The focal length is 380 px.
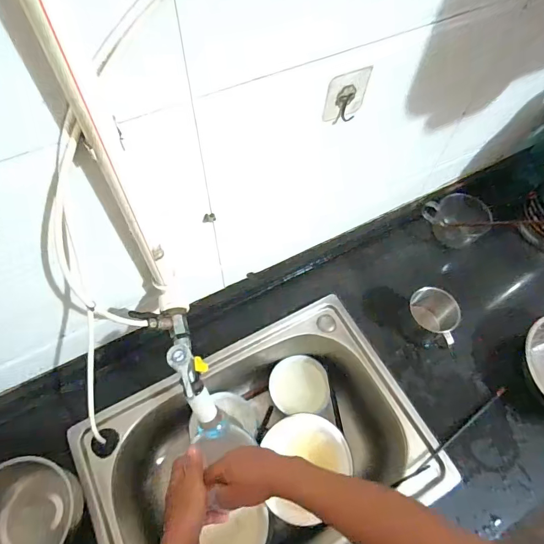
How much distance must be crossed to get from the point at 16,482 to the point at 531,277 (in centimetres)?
99.9

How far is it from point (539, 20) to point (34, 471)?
3.602 feet

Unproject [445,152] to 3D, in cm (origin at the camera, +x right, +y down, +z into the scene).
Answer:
(31.2, -21.5, 68.5)

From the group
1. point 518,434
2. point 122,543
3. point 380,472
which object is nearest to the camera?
point 122,543

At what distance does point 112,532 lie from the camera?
1.747 feet

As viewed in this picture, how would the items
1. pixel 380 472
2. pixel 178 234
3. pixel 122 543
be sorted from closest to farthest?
1. pixel 178 234
2. pixel 122 543
3. pixel 380 472

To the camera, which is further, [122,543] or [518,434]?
[518,434]

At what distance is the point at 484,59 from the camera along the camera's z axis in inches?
23.78

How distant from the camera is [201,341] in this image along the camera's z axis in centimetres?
65.9

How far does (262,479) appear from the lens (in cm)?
47.1

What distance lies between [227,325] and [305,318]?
5.71 inches

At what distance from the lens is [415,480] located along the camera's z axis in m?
0.573

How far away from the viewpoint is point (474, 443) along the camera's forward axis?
23.88 inches

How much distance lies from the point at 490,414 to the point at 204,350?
0.489m

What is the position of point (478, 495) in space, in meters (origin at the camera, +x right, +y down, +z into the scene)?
(0.310, 0.336, 0.572)

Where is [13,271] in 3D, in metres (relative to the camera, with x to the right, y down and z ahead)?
(-0.324, 0.000, 0.475)

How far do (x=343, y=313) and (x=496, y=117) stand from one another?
451 millimetres

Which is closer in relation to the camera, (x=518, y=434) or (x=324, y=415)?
(x=518, y=434)

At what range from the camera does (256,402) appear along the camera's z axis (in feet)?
2.554

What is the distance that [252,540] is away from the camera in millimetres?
650

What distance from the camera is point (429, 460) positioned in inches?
23.17

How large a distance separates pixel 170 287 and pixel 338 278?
13.57 inches

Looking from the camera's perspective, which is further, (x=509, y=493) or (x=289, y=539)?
(x=289, y=539)
